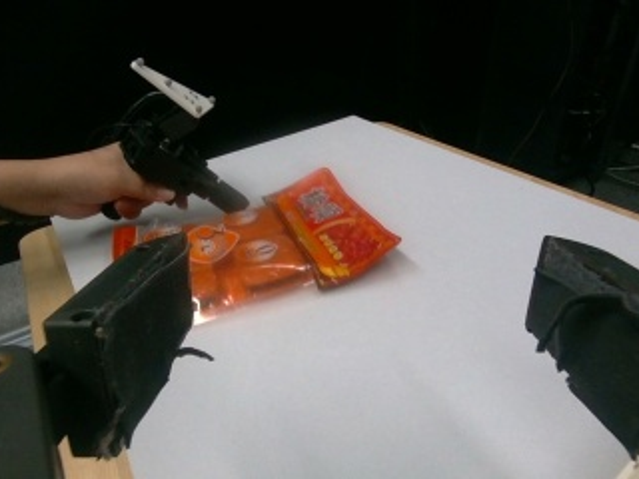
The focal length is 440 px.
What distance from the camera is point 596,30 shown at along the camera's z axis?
1.724m

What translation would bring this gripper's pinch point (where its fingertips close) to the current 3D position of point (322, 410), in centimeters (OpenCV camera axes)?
(-0.6, 10.6, 17.3)

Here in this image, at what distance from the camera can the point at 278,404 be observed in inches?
11.49

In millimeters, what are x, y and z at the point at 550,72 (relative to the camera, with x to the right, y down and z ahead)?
(746, -539, 1398)

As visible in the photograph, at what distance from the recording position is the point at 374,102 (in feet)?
5.534

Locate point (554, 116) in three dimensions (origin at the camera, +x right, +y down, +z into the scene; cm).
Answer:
(81.7, -42.8, 150.7)

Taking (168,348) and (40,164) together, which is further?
(40,164)

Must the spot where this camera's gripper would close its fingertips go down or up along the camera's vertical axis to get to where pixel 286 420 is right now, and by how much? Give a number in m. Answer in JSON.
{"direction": "down", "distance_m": 0.111}

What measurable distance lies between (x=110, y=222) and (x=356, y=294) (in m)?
0.315

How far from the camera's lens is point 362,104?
165.5 cm

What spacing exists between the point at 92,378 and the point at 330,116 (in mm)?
1598

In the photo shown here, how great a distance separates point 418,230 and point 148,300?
402mm

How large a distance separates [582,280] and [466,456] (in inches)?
8.49

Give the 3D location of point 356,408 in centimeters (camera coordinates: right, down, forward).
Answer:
(2.4, 11.1, 28.6)

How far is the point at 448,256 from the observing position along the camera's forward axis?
0.416 meters

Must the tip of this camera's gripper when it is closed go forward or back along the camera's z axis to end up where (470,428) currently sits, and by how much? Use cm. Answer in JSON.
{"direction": "forward", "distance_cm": 15.6}

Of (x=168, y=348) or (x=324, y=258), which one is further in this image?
(x=324, y=258)

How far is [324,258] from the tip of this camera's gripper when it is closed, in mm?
288

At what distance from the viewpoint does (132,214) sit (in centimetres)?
46.4

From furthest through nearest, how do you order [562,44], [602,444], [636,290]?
[562,44] > [602,444] > [636,290]

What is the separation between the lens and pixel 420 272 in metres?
0.398

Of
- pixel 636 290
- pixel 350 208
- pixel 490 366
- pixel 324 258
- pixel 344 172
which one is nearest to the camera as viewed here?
pixel 636 290

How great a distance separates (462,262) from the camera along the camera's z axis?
0.407 m

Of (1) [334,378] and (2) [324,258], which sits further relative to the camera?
(2) [324,258]

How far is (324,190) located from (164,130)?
178mm

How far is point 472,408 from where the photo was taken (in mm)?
280

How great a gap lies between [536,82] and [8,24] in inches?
58.43
